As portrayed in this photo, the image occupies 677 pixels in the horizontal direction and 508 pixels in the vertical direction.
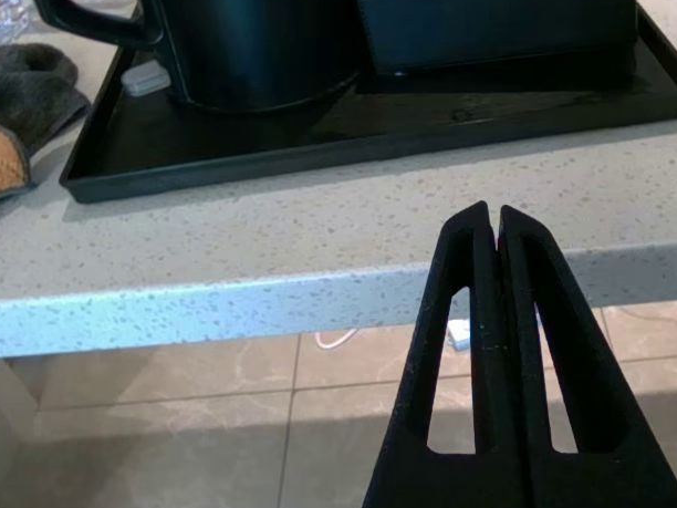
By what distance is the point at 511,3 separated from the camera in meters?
0.430

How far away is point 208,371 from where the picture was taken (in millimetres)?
1484

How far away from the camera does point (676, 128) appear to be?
0.389m

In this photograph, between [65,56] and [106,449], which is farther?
[106,449]

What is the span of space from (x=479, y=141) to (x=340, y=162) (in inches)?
3.19

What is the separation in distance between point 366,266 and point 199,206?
0.112m

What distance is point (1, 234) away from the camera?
43.1 centimetres

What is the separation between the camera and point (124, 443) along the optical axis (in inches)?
55.50

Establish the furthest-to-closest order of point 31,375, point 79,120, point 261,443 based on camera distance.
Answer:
point 31,375 → point 261,443 → point 79,120

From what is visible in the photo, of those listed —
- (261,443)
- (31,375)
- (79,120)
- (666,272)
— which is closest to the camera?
(666,272)

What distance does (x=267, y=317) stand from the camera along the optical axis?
0.379 metres

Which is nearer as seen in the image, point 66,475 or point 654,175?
point 654,175

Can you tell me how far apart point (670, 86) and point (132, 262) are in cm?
32.3

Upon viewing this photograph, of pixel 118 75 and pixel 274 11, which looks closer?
pixel 274 11

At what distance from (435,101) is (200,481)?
1.050m

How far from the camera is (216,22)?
436 mm

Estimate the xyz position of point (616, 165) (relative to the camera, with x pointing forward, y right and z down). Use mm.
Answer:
(375, 152, -48)

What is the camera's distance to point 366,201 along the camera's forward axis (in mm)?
391

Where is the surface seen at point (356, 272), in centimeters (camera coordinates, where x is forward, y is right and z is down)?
(35.6, 1.0, 0.9)

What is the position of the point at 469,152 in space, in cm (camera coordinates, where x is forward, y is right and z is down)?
(40.9, 7.7, -5.9)

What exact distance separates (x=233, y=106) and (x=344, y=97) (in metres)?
0.070

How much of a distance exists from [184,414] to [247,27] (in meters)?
1.110

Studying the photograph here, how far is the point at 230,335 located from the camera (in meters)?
0.391
